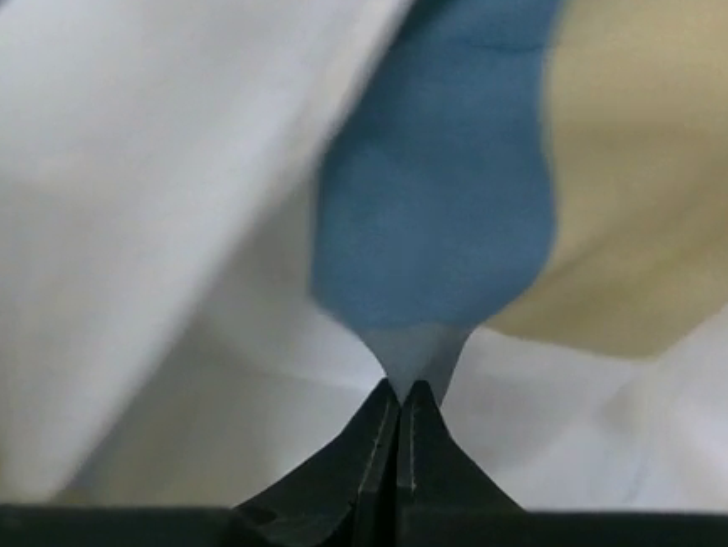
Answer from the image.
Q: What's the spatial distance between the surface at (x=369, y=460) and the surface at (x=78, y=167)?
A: 4.3 inches
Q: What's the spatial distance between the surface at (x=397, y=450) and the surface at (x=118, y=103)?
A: 4.3 inches
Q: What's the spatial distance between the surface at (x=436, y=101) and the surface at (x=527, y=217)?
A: 1.4 inches
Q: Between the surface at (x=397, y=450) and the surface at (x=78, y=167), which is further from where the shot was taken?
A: the surface at (x=78, y=167)
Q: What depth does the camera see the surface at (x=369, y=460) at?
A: 3.7 inches
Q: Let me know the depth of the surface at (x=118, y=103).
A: 6.4 inches
